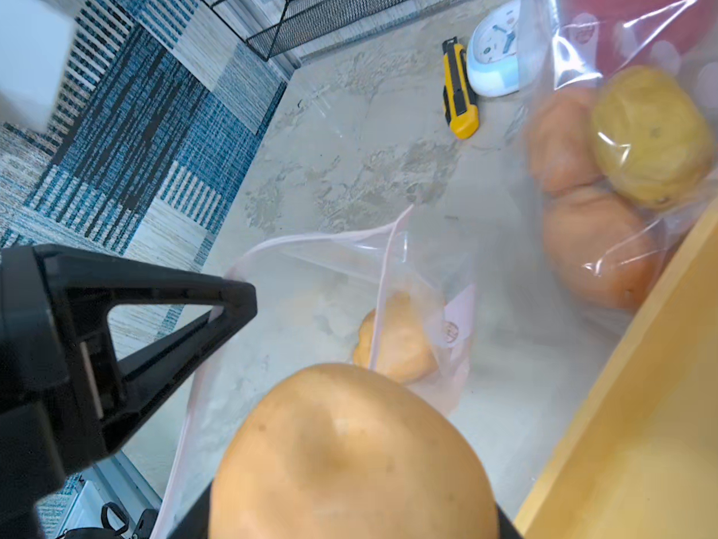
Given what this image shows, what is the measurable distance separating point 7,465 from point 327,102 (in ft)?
2.11

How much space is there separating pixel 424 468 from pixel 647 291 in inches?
9.25

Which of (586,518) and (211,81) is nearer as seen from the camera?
(586,518)

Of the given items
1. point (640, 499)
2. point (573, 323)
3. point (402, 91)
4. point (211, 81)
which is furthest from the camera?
point (211, 81)

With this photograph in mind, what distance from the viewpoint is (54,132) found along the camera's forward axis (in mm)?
542

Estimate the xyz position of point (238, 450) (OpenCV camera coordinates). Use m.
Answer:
(-0.024, 0.034, 0.075)

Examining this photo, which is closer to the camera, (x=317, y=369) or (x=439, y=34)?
(x=317, y=369)

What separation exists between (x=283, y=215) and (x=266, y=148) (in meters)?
0.19

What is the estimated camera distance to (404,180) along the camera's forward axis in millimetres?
470

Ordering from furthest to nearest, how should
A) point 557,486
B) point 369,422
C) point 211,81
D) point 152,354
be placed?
point 211,81
point 557,486
point 152,354
point 369,422

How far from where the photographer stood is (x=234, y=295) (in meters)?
0.17

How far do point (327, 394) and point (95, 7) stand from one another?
731 millimetres

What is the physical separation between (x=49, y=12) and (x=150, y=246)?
62.3 centimetres

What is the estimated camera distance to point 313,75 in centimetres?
72.5

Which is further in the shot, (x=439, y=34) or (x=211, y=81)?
(x=211, y=81)

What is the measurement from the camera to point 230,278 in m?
0.17

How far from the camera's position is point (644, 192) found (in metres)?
0.25

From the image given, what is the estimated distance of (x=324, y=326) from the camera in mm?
442

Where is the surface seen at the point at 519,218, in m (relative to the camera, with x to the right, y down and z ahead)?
(0.146, -0.043, 0.362)

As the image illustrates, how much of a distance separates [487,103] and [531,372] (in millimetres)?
289

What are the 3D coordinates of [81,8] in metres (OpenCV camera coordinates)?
(-0.404, -0.352, 0.554)

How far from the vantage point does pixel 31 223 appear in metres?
0.53

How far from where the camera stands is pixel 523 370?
0.993ft
